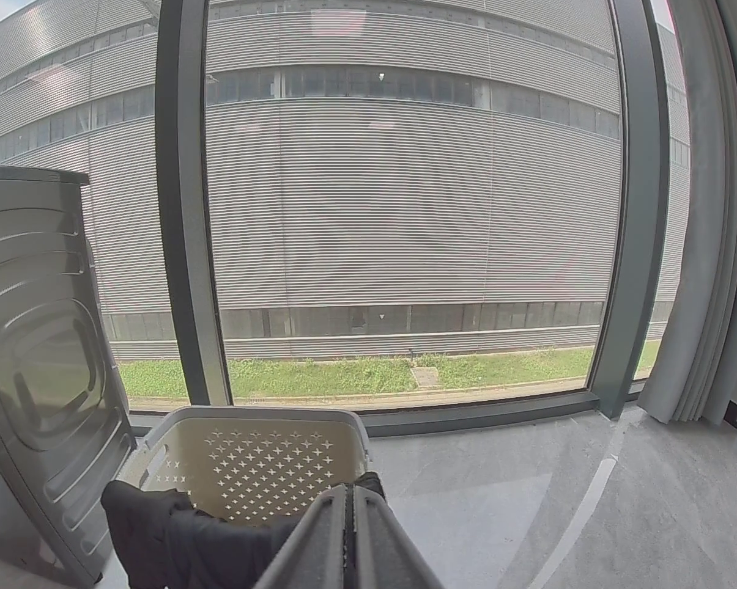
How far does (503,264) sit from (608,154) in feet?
1.95

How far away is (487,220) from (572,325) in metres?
0.55

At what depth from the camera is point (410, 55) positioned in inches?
31.18

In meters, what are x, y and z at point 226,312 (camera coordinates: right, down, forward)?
(-0.430, 0.051, 0.907)

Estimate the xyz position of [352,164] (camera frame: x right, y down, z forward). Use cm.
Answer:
(-4.0, -36.2, 85.5)

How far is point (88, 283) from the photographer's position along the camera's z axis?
21.16 inches

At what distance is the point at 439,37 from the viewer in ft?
2.58

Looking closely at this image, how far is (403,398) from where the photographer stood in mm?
1062

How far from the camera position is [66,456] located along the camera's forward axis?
1.295 feet

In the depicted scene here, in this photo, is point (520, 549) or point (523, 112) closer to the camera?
point (520, 549)

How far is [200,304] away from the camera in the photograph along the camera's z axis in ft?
2.54

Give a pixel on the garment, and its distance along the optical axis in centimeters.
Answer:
(183, 554), 27.9 centimeters

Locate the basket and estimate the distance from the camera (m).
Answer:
(254,457), 0.558 m

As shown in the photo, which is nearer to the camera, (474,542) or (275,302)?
(474,542)

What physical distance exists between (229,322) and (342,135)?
64.0 cm

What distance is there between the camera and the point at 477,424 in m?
1.03

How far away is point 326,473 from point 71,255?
2.263 feet

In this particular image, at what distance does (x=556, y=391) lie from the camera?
1155 millimetres

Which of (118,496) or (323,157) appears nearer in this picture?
(118,496)
